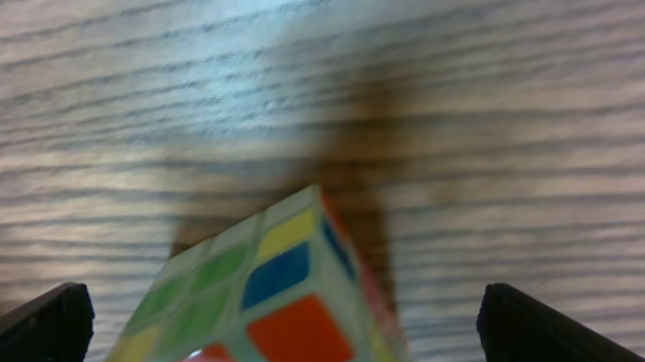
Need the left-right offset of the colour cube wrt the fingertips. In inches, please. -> left by 0.1
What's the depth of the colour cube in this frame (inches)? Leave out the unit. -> 2.8
